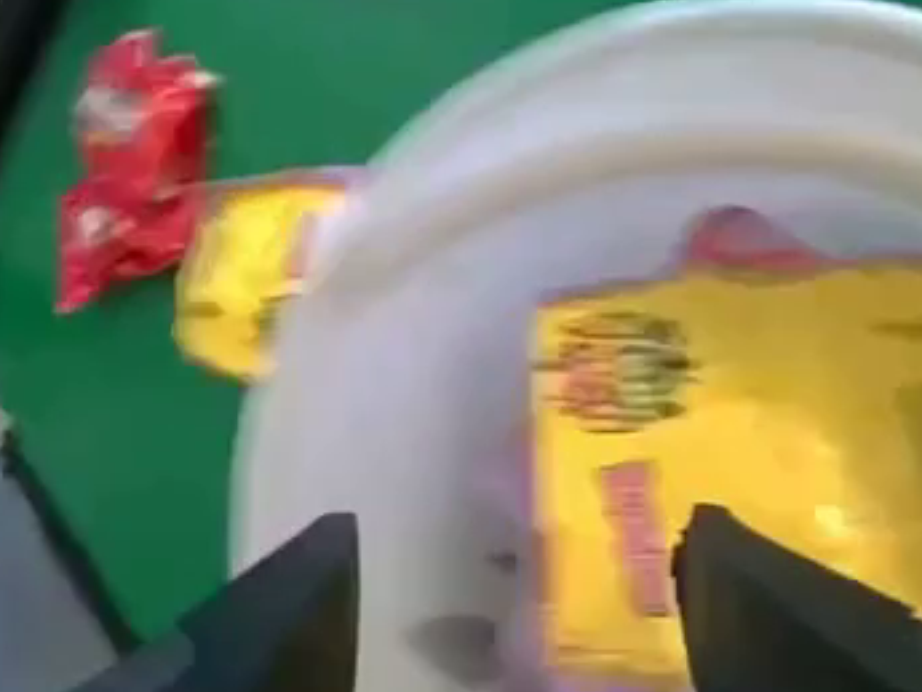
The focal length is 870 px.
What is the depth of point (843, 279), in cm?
14.4
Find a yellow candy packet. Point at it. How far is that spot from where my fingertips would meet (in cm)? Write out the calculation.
Where the fingertips would meet: pixel (530, 545), depth ≈ 10.9 cm
Yellow candy packet: pixel (244, 268), depth ≈ 31.3 cm
Forward = object depth - fingertip depth = 31.3 - 10.9 = 20.4 cm
Right of the fingertips ≈ -8.3 cm
Down from the fingertips ≈ -6.5 cm
Total distance = √(forward² + right² + down²) = √(20.4² + (-8.3)² + (-6.5)²) = 23.0 cm
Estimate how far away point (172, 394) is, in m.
0.345
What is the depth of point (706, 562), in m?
0.092
